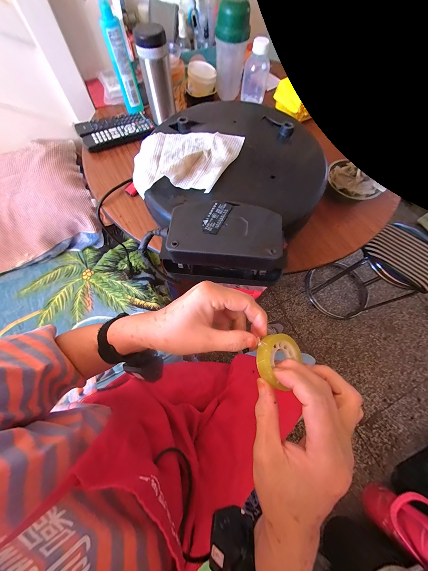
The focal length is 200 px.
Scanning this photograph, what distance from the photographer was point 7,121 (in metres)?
0.65

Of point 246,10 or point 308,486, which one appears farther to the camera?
point 246,10

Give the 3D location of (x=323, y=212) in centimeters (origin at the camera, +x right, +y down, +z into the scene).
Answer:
(25.8, -17.1, 45.8)

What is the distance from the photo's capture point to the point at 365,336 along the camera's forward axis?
112.2cm

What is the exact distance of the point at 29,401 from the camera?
0.22 meters

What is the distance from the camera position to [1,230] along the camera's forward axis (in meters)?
0.59

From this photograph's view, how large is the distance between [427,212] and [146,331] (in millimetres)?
1913

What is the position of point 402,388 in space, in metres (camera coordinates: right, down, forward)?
(0.994, 0.544, 1.031)

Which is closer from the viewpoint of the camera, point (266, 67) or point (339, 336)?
point (266, 67)

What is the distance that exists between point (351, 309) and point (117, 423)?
4.287ft

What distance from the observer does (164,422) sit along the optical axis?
0.38 metres

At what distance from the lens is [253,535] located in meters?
0.21

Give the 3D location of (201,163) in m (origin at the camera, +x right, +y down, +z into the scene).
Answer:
(-0.022, -0.206, 0.330)

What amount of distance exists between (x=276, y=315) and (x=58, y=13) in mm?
1315

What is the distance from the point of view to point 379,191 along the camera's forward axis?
0.43m

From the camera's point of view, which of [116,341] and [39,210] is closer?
[116,341]

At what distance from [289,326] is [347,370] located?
0.37 m

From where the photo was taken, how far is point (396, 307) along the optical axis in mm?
1172

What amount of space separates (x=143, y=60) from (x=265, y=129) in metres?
0.30

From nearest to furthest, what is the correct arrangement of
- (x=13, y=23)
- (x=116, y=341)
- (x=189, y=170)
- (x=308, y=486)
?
(x=308, y=486) → (x=116, y=341) → (x=189, y=170) → (x=13, y=23)

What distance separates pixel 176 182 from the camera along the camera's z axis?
31.9cm

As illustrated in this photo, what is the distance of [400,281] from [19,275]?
1408mm

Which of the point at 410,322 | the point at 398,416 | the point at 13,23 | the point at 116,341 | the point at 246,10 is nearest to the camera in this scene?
the point at 116,341
